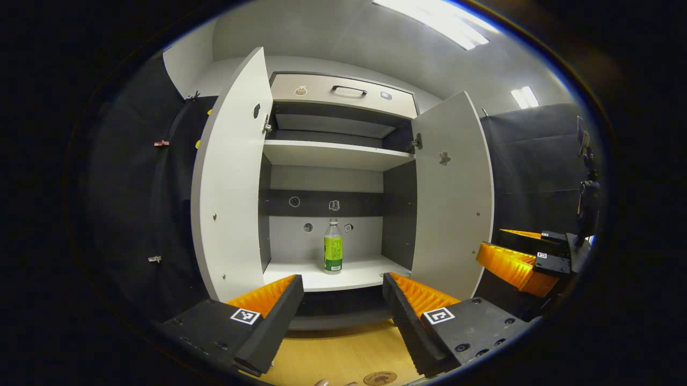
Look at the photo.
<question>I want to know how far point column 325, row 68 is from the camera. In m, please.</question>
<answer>approx. 1.395 metres</answer>
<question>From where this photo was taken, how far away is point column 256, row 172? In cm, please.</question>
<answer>approx. 37.9 centimetres</answer>
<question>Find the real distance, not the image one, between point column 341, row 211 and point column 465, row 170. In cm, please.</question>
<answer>approx. 51.5 centimetres</answer>
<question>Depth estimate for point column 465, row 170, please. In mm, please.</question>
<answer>approx. 330 millimetres</answer>
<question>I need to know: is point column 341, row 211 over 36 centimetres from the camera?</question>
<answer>yes</answer>
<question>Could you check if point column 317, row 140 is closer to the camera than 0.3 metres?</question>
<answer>no</answer>
